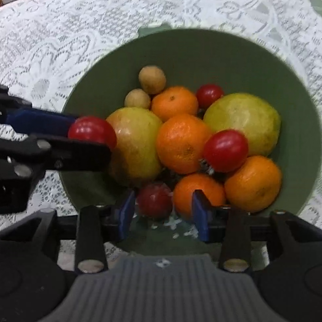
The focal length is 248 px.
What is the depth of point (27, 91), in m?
0.318
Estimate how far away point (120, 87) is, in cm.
23.1
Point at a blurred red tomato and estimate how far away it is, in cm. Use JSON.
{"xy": [155, 200], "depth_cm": 18.9}
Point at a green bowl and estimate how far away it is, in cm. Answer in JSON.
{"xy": [200, 54], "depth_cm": 22.5}
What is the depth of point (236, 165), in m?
0.167
